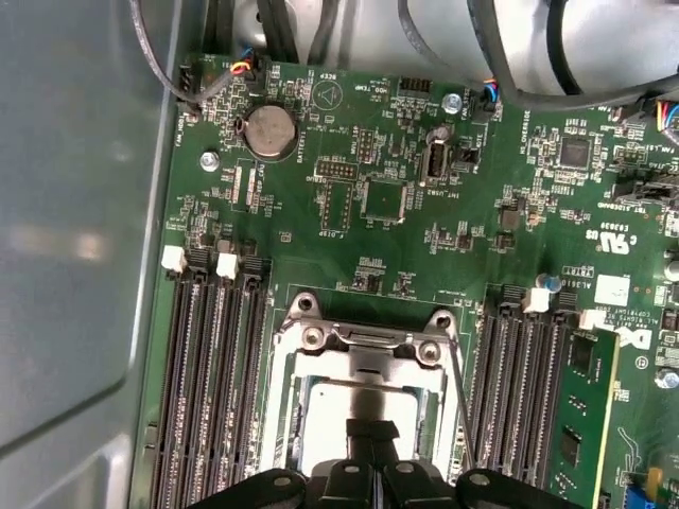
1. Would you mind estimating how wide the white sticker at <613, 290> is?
I'd estimate 1.4 cm.
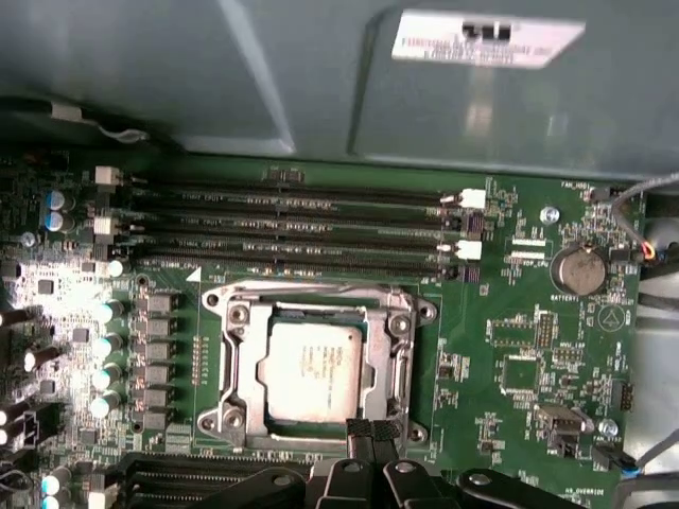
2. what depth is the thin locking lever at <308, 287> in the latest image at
18.4 cm.
